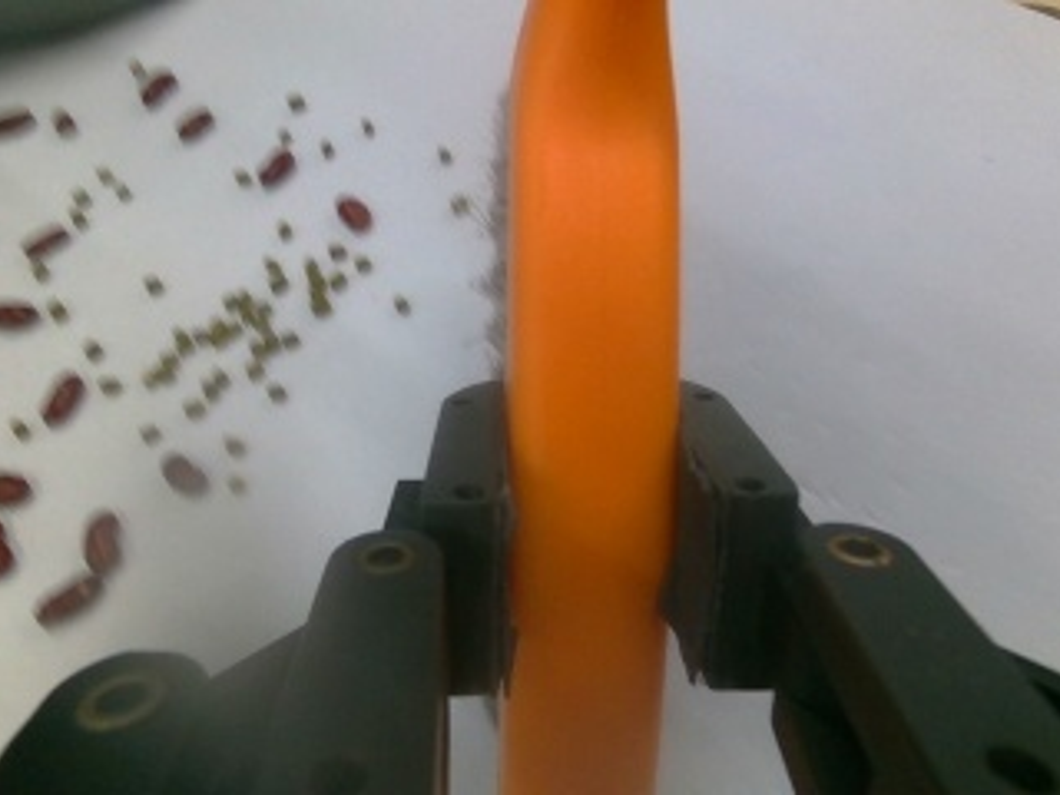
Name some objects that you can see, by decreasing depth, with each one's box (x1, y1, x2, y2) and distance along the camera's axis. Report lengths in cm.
- red kidney bean: [139, 70, 179, 109]; 27.7 cm
- red kidney bean: [176, 106, 215, 142]; 26.4 cm
- red kidney bean: [258, 149, 298, 189]; 24.8 cm
- red kidney bean: [23, 222, 70, 262]; 24.0 cm
- red kidney bean: [335, 195, 374, 232]; 23.5 cm
- red kidney bean: [40, 371, 86, 427]; 20.8 cm
- red kidney bean: [162, 454, 209, 497]; 19.4 cm
- red kidney bean: [83, 510, 123, 576]; 18.5 cm
- red kidney bean: [36, 573, 103, 629]; 17.8 cm

